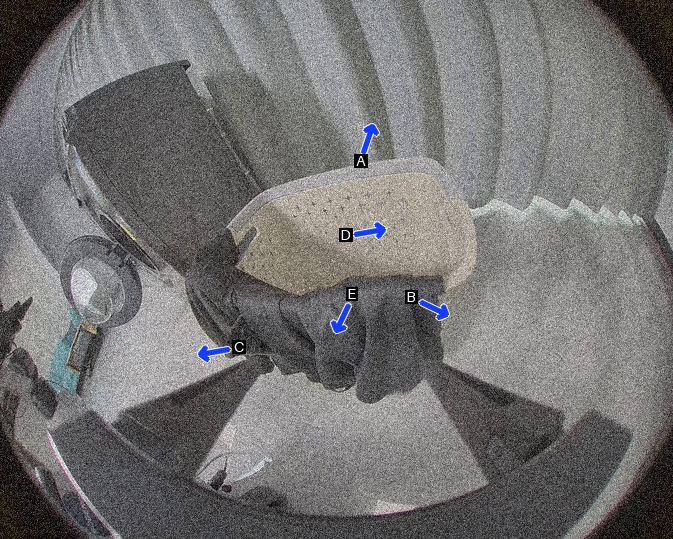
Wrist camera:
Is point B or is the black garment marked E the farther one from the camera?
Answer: point B
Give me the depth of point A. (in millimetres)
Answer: 487
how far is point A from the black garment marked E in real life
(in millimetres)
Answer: 617
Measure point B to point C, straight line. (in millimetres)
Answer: 916
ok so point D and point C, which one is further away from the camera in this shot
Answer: point C
